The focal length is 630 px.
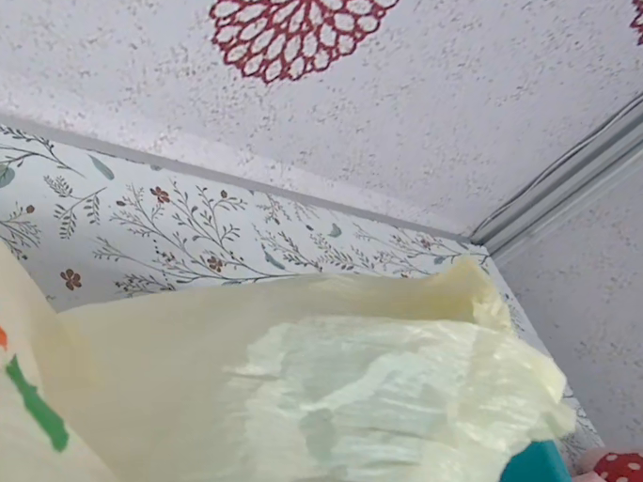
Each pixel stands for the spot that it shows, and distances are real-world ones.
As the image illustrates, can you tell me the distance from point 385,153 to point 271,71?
19.5 centimetres

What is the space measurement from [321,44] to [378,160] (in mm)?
185

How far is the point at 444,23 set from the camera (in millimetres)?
664

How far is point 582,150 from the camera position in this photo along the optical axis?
35.18 inches

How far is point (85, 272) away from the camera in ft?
1.434

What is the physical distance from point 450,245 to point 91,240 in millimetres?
503

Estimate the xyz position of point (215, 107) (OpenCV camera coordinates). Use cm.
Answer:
(-10.5, -12.0, 62.1)

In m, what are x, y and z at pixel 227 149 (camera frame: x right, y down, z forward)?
(-0.101, -0.089, 0.672)

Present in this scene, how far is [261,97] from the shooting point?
64.0 centimetres

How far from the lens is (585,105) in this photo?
2.730 feet

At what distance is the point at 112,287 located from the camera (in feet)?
1.473

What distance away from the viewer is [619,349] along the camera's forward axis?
87.3 cm

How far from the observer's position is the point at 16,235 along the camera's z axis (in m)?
0.411

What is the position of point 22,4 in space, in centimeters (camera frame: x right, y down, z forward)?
(-22.7, -17.4, 45.7)

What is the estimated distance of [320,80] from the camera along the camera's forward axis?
655mm
